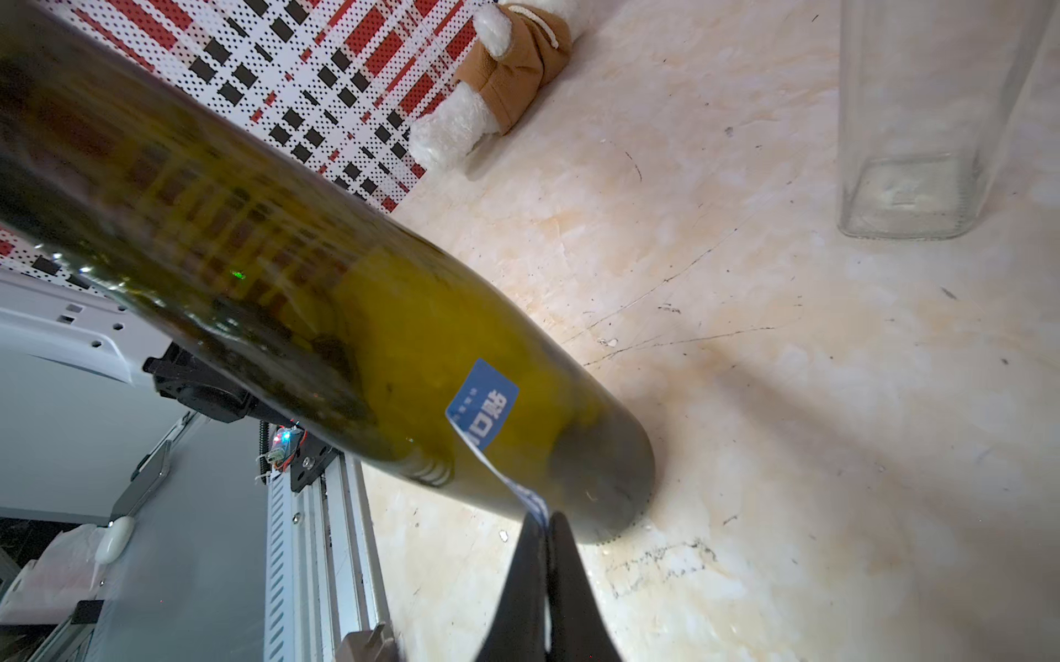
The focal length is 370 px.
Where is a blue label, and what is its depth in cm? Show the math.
Position in the image: (482, 410)
Edges: (458, 391), (505, 420)
Size in the image = sqrt((505 - 458)**2 + (420 - 391)**2) = 55 px
Real size ~ 1.8 cm
Distance = focal length * real size / size in the image = 370 * 1.8 / 55 = 12.1 cm
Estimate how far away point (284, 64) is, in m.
0.537
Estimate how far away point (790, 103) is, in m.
0.277
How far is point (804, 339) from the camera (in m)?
0.203
